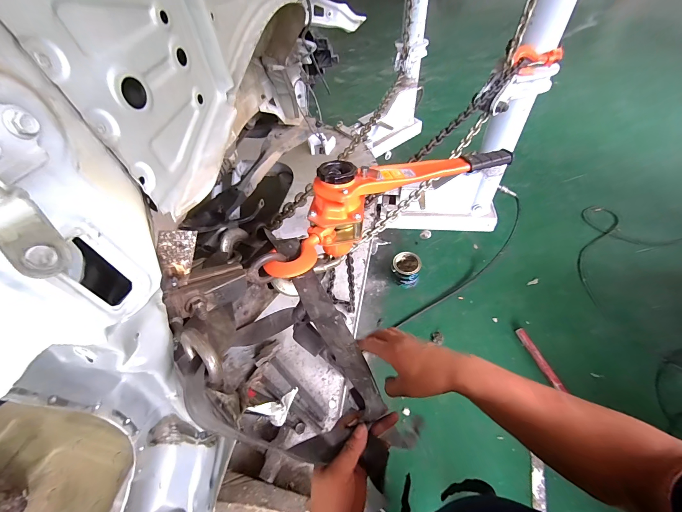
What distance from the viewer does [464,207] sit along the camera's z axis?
155.0 centimetres

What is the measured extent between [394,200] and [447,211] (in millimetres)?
289

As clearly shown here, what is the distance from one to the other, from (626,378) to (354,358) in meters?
1.669

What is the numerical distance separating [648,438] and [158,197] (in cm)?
58.3

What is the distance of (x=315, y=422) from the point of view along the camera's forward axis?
0.911m

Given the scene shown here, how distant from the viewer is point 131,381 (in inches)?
15.43

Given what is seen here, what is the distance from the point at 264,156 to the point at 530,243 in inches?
71.37

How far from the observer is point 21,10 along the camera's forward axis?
0.683 ft

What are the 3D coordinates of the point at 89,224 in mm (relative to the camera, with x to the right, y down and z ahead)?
(-215, -27, 254)

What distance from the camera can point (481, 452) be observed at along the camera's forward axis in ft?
4.077

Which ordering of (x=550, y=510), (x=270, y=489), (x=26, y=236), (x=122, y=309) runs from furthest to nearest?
1. (x=550, y=510)
2. (x=270, y=489)
3. (x=122, y=309)
4. (x=26, y=236)

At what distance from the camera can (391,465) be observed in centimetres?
126.8

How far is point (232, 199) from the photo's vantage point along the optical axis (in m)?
1.143

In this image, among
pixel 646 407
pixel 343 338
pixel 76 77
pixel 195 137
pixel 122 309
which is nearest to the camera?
pixel 76 77

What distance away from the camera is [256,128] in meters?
1.232

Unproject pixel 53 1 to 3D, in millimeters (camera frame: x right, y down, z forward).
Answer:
(-218, -193, 225)

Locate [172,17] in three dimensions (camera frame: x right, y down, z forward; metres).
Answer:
(-0.186, -0.264, 0.329)

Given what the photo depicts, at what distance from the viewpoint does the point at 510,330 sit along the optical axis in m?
1.591

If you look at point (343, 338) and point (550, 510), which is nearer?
point (343, 338)

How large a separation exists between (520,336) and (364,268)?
0.907 metres

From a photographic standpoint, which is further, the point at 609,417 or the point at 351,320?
the point at 351,320

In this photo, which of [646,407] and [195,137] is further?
[646,407]

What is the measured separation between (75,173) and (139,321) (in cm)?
15.5
